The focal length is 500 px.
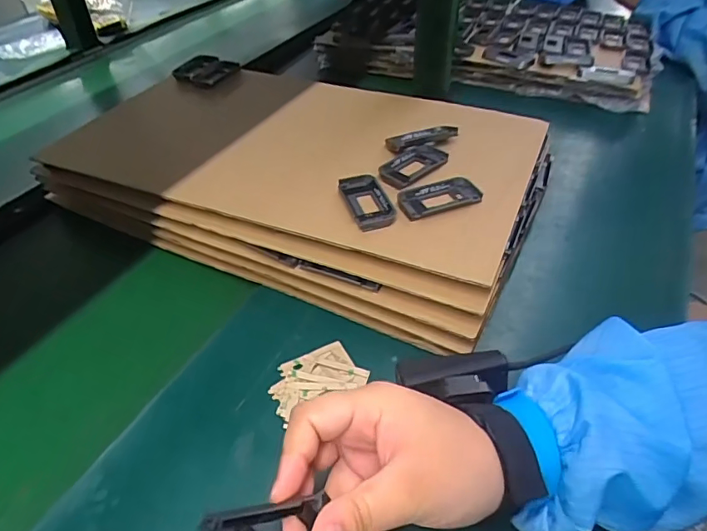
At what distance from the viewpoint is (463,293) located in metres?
0.392

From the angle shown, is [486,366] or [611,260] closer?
[486,366]

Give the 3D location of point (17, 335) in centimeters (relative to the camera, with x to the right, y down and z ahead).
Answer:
(-45.1, 9.5, 66.9)

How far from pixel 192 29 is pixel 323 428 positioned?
1101 millimetres

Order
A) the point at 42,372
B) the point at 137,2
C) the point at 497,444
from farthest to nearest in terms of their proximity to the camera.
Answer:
the point at 137,2 > the point at 42,372 > the point at 497,444

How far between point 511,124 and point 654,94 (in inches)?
12.16

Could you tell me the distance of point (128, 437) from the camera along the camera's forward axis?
0.354m

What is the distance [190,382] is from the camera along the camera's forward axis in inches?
15.48

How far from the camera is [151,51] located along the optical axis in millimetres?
1149

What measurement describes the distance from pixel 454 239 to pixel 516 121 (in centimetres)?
16.6

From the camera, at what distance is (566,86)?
0.701 m

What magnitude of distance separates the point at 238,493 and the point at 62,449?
0.512 ft

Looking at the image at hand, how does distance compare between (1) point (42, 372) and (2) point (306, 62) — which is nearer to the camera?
(1) point (42, 372)

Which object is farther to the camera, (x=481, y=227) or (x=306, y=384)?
(x=481, y=227)

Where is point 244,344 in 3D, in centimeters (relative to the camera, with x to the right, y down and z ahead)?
(-9.3, 6.8, 42.5)

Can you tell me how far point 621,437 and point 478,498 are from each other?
0.279ft

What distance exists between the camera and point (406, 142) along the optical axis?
534 millimetres

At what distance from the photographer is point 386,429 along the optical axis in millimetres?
259

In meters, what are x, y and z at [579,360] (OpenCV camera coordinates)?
(0.143, 0.060, 0.314)

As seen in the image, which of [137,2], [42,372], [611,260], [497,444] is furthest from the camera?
[137,2]

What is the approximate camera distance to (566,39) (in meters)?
0.760

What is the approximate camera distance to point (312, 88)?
0.662 meters

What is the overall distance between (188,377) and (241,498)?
107 mm
